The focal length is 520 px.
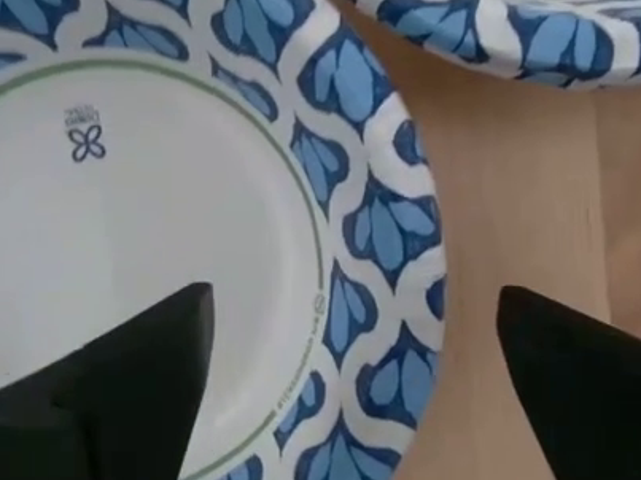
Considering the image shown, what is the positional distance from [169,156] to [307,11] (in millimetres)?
66

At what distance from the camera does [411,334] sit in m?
0.120

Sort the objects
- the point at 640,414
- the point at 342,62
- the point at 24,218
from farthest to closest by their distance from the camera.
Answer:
the point at 24,218 → the point at 342,62 → the point at 640,414

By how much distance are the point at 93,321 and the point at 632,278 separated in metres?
0.169

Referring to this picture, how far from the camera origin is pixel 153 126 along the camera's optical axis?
15.9 cm

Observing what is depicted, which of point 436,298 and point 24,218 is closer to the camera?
point 436,298

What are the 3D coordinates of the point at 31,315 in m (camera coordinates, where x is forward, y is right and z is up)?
(0.160, -0.090, -0.023)

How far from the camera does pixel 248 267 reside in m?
0.161

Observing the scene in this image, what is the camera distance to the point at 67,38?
142mm

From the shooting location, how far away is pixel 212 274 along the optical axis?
0.529ft

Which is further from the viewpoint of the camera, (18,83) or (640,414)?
(18,83)

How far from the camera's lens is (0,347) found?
15.8 centimetres

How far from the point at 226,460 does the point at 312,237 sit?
0.228 ft

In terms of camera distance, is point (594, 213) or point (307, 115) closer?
point (307, 115)

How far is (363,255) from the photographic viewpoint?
130 millimetres

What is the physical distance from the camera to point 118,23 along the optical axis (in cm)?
13.6

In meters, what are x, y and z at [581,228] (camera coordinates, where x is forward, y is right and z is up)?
(0.161, 0.081, 0.004)

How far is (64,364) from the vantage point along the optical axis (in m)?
0.071

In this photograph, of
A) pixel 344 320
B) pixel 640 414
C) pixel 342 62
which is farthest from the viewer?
pixel 344 320

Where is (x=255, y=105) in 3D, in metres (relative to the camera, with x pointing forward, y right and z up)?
(0.147, -0.019, 0.038)

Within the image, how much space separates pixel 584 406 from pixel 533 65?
75 mm

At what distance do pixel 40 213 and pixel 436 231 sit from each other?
4.73 inches

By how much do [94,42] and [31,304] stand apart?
0.082 m
